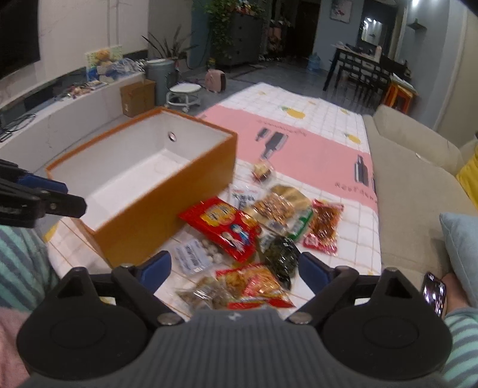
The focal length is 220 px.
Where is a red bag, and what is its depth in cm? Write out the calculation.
Position in the image: (223, 228)
Opposite edges: (197, 203), (257, 249)
Apparent size = sqrt((257 - 197)^2 + (249 - 203)^2) = 76 px
True size: about 12.1 cm
Depth = focal length * true size / apparent size = 220 * 12.1 / 76 = 35.0 cm
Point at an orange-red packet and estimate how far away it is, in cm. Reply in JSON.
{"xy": [254, 283], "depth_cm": 25.2}
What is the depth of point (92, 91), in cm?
122.7
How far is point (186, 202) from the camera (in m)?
0.338
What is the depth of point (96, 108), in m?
1.310
